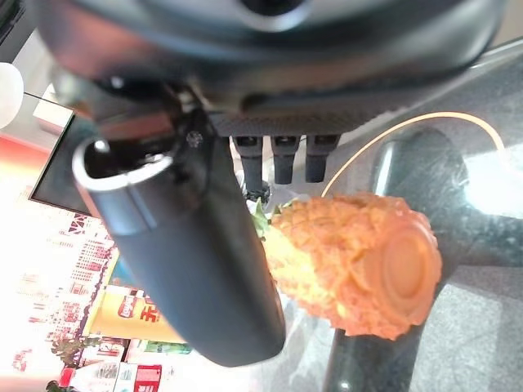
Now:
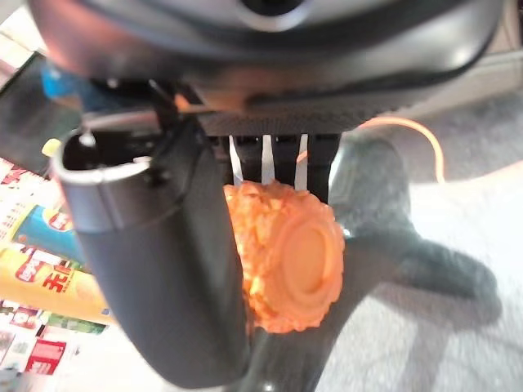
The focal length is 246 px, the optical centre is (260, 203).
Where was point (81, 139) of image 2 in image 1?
on the gripper
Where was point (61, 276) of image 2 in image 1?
[153, 307]
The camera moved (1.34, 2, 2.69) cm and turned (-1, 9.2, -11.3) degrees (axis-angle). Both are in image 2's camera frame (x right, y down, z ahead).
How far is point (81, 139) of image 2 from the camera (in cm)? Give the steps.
Same point in image 1: it moves with the camera, so can't triangulate
Depth by eye ≈ 5.1 cm
